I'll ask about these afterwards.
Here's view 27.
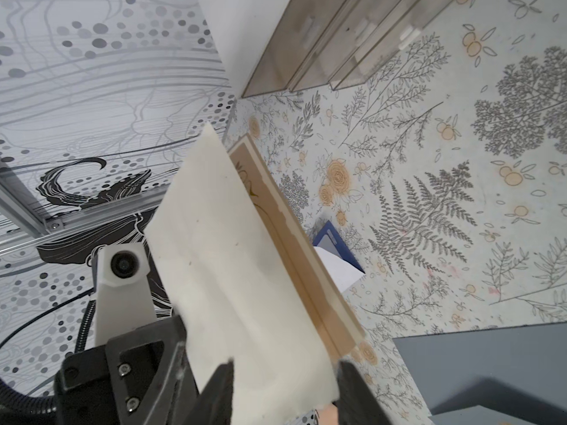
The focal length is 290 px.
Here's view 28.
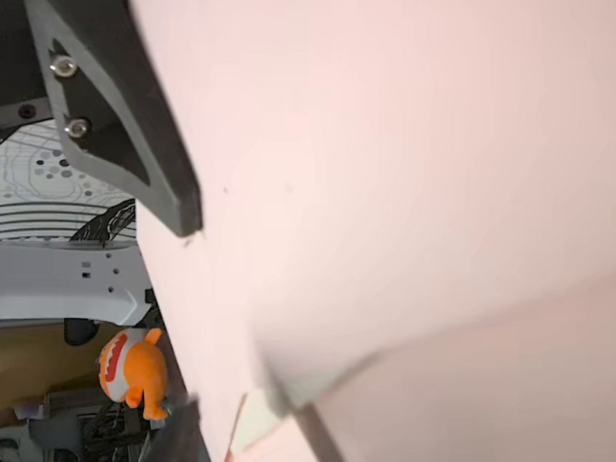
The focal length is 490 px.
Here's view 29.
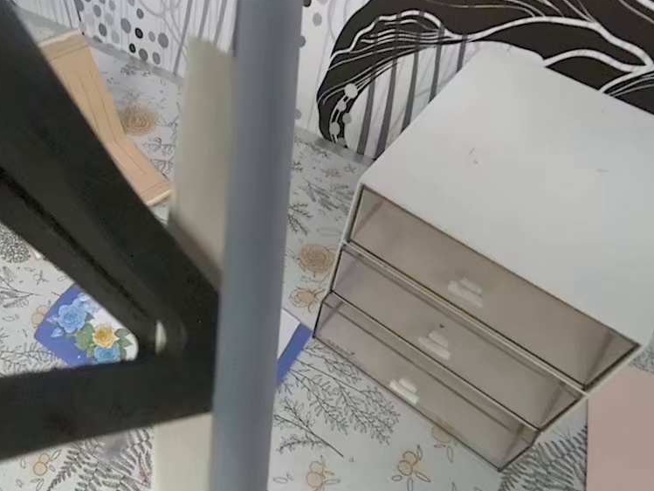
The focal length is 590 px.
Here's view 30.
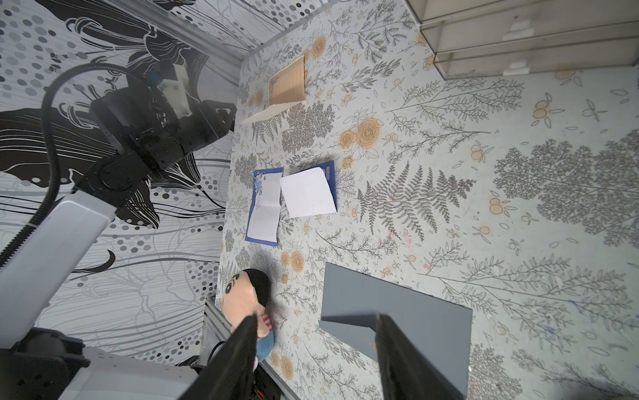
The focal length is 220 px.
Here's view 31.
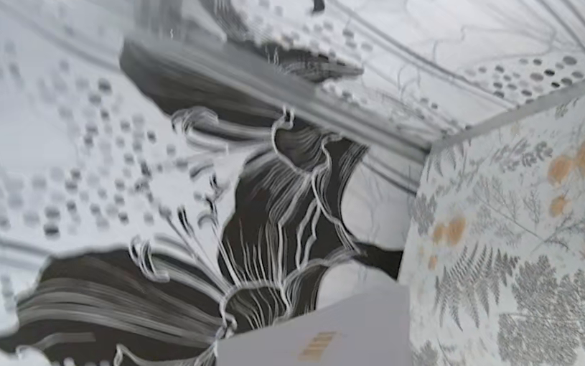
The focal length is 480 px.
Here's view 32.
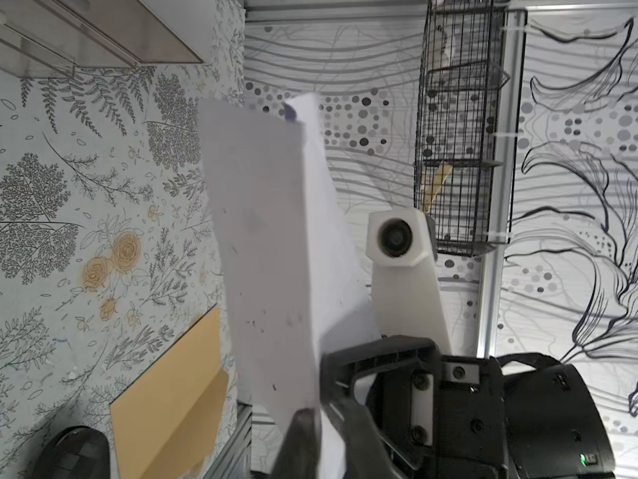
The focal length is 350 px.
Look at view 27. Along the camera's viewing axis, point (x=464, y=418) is 319 millimeters out.
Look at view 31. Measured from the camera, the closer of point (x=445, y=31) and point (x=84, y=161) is point (x=445, y=31).
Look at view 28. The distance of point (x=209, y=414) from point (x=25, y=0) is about 119 millimeters.
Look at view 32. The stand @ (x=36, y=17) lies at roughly 174 millimeters from the camera.
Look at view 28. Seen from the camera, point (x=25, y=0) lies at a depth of 122 millimeters.
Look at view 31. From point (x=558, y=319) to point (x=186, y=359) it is 487 millimeters.
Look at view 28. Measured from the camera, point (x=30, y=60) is 147 millimeters away.
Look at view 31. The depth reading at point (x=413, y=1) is 489 millimeters.
